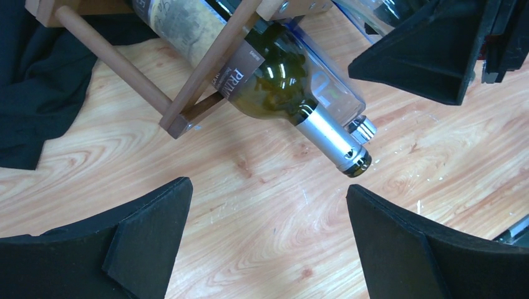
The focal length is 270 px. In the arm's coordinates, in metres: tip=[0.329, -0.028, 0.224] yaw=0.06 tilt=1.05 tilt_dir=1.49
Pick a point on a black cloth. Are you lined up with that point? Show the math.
Black cloth: at (47, 60)
Going straight down, the gripper lands at: (230, 190)
Offset right in the image ≈ -0.202 m
Offset up in the image ≈ 0.129 m
Image right, in the arm's axes = (cos(yaw), sin(yaw)) = (cos(0.06), sin(0.06)) = (0.998, 0.060)
Image up, in the arm's axes = (-sin(yaw), cos(yaw)) = (-0.060, 0.998)
Move = offset right × image right + offset up × image up = -0.202 × (0.998, 0.060) + 0.129 × (-0.060, 0.998) = (-0.209, 0.117) m
Target = tip + move = (0.329, -0.028) + (-0.209, 0.117) = (0.120, 0.089) m
Distance to move = √((-0.209)² + 0.117²) = 0.240 m
Lined up (within 0.02 m)? 0.240 ≥ 0.02, so no
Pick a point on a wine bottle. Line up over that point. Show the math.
Wine bottle: at (261, 80)
Going straight down, the gripper lands at: (230, 190)
Offset right in the image ≈ 0.003 m
Offset up in the image ≈ 0.077 m
Image right, in the arm's axes = (cos(yaw), sin(yaw)) = (cos(0.06), sin(0.06)) = (0.998, 0.060)
Image up, in the arm's axes = (-sin(yaw), cos(yaw)) = (-0.060, 0.998)
Move = offset right × image right + offset up × image up = 0.003 × (0.998, 0.060) + 0.077 × (-0.060, 0.998) = (-0.002, 0.077) m
Target = tip + move = (0.329, -0.028) + (-0.002, 0.077) = (0.327, 0.049) m
Distance to move = √((-0.002)² + 0.077²) = 0.077 m
Lined up before moving (within 0.02 m)? 0.077 ≥ 0.02, so no
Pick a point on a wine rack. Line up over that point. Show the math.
Wine rack: at (186, 112)
Going straight down, the gripper lands at: (230, 190)
Offset right in the image ≈ -0.049 m
Offset up in the image ≈ 0.051 m
Image right, in the arm's axes = (cos(yaw), sin(yaw)) = (cos(0.06), sin(0.06)) = (0.998, 0.060)
Image up, in the arm's axes = (-sin(yaw), cos(yaw)) = (-0.060, 0.998)
Move = offset right × image right + offset up × image up = -0.049 × (0.998, 0.060) + 0.051 × (-0.060, 0.998) = (-0.052, 0.048) m
Target = tip + move = (0.329, -0.028) + (-0.052, 0.048) = (0.277, 0.020) m
Distance to move = √((-0.052)² + 0.048²) = 0.071 m
Lined up before moving (within 0.02 m)? 0.071 ≥ 0.02, so no
